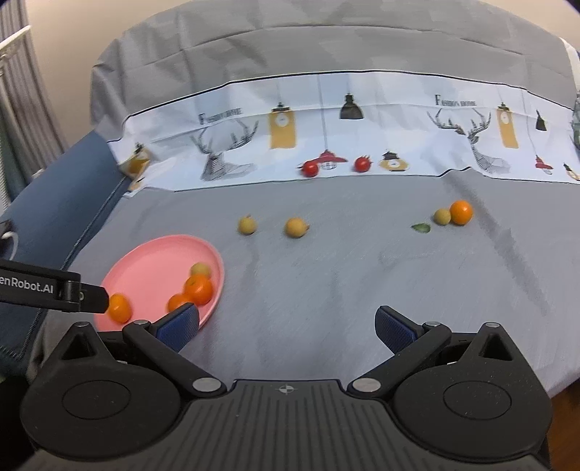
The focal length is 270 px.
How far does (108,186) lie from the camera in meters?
0.522

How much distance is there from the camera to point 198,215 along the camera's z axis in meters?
0.474

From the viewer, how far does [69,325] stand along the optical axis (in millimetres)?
300

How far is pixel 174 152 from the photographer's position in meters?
0.645

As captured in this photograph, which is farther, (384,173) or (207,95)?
(207,95)

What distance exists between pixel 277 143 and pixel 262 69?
7.38 inches

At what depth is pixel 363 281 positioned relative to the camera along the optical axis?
0.326 meters

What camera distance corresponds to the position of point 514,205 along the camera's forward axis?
37.3 centimetres

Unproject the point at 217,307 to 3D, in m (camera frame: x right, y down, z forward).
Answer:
(-0.087, 0.080, 0.323)

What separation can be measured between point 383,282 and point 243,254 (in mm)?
198

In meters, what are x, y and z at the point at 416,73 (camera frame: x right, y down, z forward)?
(0.324, -0.428, 0.529)

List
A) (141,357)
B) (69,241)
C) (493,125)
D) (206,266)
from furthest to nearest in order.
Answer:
(493,125)
(69,241)
(206,266)
(141,357)

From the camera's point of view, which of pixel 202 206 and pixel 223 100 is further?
pixel 223 100

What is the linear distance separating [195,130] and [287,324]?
0.554 metres

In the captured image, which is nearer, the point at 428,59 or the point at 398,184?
the point at 398,184

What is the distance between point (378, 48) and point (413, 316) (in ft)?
2.002

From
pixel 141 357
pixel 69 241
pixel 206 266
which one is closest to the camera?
pixel 141 357

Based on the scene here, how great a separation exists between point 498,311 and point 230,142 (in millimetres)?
628

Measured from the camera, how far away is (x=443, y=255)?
336 mm

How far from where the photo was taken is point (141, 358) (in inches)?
2.73

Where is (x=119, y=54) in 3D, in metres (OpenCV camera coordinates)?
(-0.449, -0.502, 0.485)

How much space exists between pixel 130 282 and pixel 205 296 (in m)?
0.142

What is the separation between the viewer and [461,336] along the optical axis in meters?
0.079
